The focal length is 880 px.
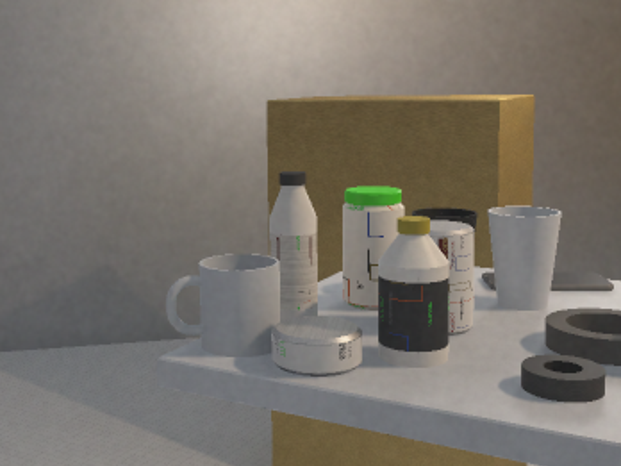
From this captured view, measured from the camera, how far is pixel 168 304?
0.867 m

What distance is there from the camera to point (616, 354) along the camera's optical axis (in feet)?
2.801

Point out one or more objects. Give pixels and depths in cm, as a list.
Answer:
- bottle [413, 299]: 83.1 cm
- mug [232, 304]: 85.8 cm
- can [316, 345]: 80.7 cm

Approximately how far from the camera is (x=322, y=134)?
236.0 cm

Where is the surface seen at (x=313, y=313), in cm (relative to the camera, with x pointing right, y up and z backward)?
(0.2, -8.9, -99.5)

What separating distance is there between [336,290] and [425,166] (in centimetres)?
116.7

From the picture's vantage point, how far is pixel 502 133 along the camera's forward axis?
218.0 centimetres

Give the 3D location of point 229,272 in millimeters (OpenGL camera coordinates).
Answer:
(-78, -38, -853)

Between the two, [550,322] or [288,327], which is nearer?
[288,327]

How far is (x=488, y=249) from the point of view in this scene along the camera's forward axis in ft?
7.267

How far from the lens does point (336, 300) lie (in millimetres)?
1083

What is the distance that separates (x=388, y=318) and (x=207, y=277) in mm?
177

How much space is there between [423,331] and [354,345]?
0.067 metres

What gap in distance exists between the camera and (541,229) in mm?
1017

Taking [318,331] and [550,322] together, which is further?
[550,322]

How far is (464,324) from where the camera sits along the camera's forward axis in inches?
37.25

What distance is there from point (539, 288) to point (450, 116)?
1.216 meters
